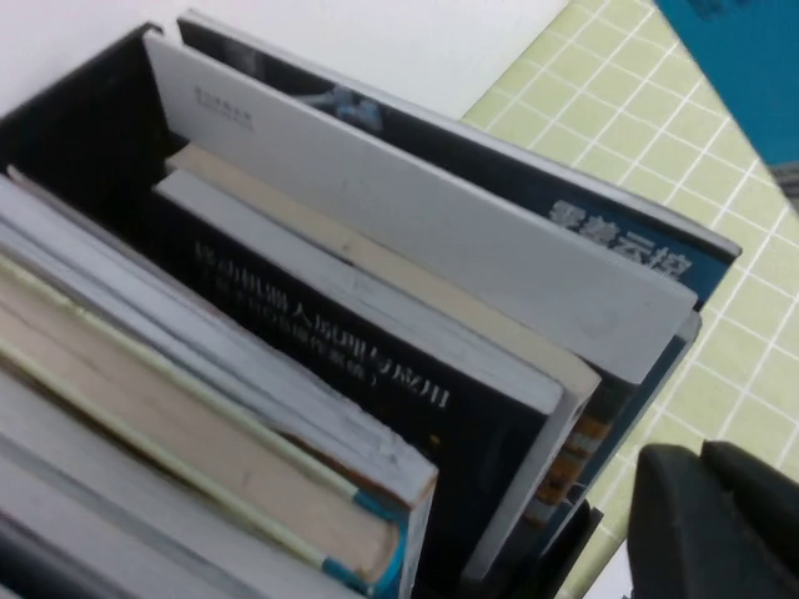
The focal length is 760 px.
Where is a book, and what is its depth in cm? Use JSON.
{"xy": [387, 468], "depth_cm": 20.6}
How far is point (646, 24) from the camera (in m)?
0.815
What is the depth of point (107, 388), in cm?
21.2
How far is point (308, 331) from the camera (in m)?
0.289
